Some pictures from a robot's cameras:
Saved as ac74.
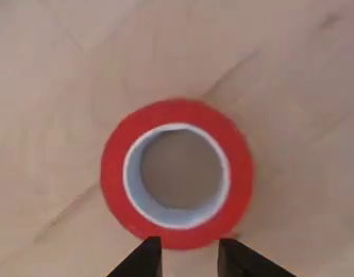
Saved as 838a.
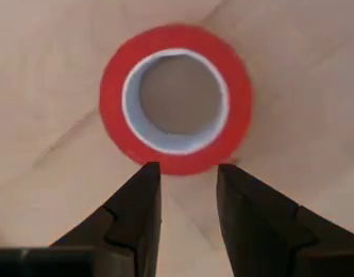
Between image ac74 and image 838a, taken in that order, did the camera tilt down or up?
down
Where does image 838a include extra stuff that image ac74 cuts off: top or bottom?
bottom
